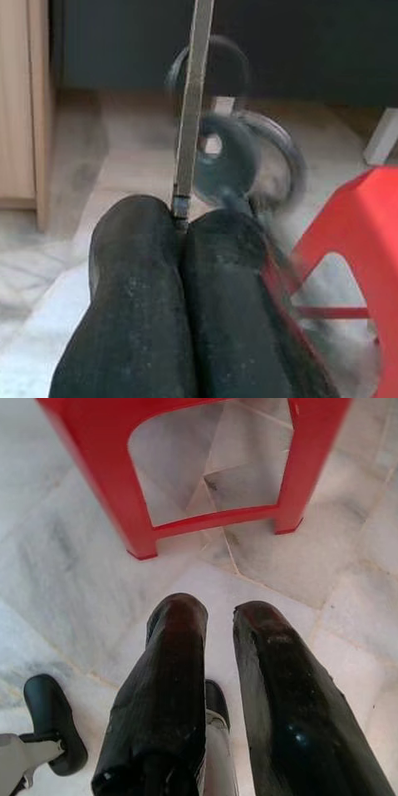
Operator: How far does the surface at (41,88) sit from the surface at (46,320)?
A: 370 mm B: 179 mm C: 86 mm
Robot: A
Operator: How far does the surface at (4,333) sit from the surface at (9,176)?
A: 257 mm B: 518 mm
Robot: A
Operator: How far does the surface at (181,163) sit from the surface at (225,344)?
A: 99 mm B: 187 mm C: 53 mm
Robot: C
